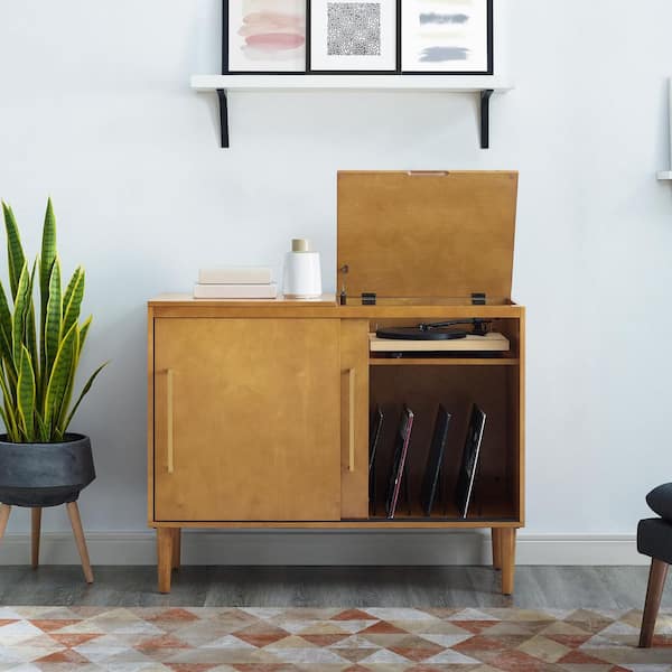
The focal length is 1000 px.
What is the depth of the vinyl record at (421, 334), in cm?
307.0
